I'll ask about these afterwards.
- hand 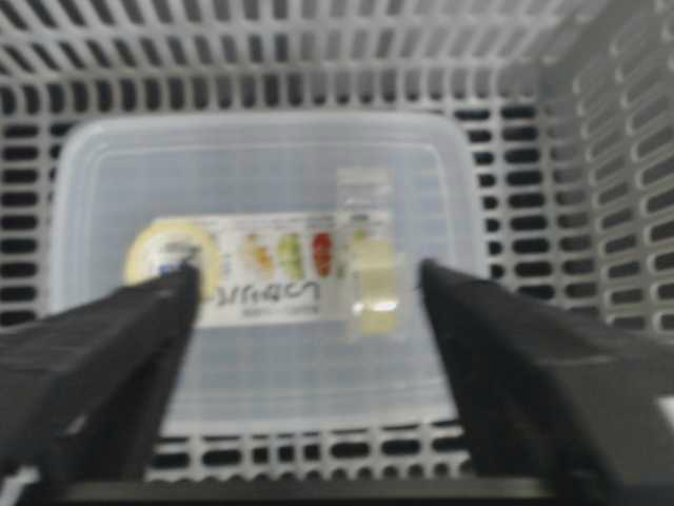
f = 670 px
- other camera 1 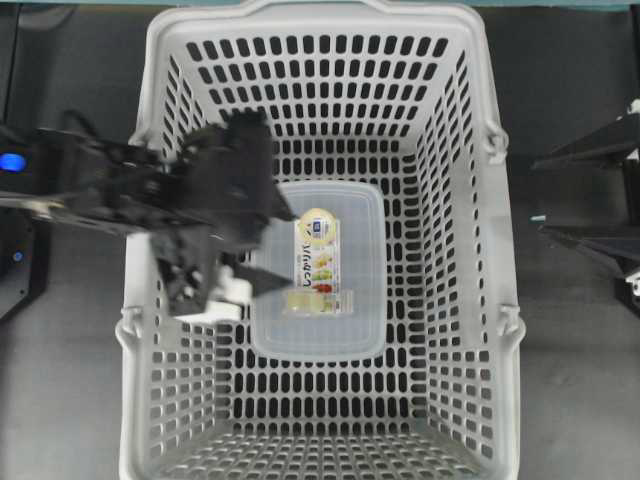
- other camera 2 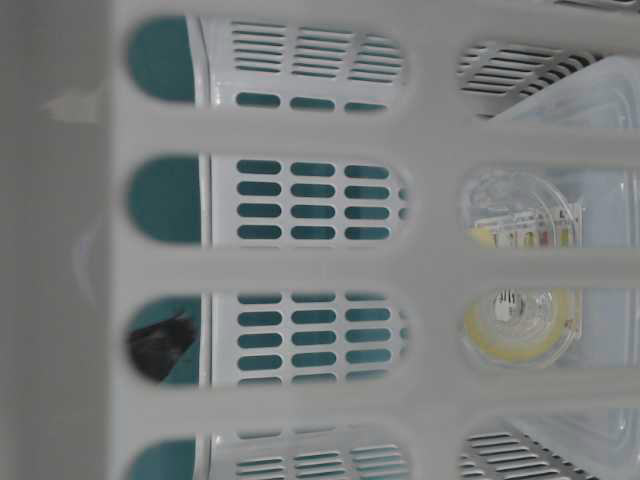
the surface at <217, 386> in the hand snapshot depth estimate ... 32 centimetres
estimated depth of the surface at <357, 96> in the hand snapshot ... 43 centimetres
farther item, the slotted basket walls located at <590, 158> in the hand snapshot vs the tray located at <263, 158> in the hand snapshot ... the slotted basket walls
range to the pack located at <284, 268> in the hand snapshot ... 33 centimetres
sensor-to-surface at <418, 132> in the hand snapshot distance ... 34 centimetres
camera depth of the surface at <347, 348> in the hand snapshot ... 32 centimetres
